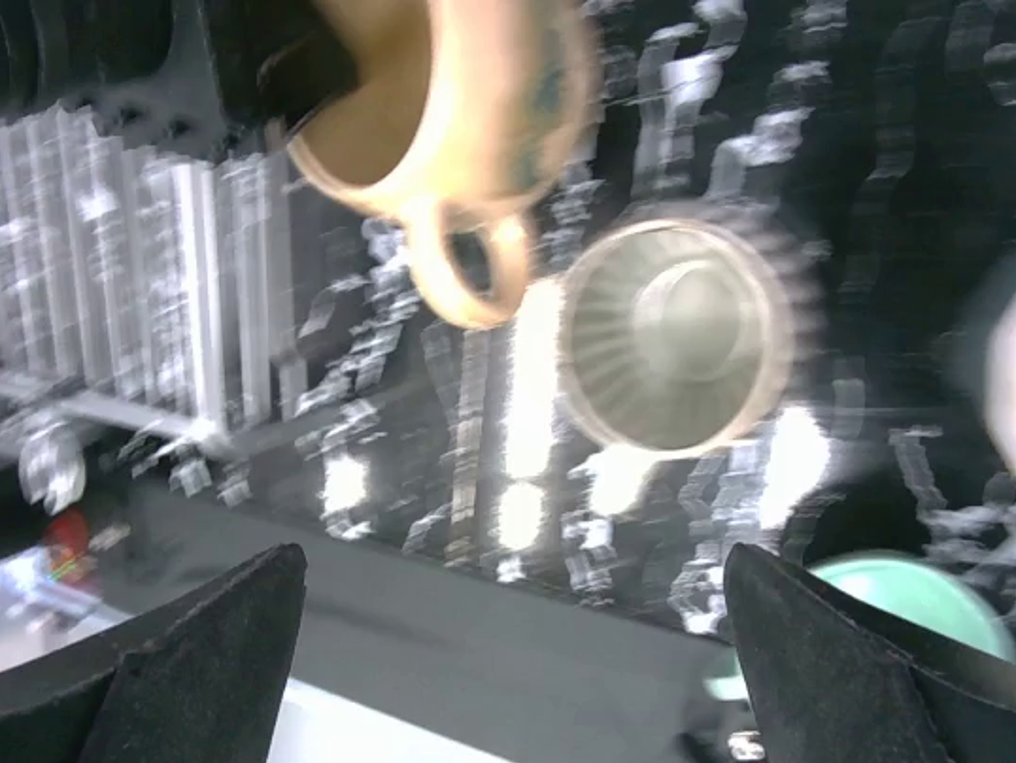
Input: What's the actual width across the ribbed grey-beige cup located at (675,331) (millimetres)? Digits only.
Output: 85
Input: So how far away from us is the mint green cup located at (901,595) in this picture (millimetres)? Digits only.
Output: 284
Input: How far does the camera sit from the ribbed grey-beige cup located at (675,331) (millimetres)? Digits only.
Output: 340
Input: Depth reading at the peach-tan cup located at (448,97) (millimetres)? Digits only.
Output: 213
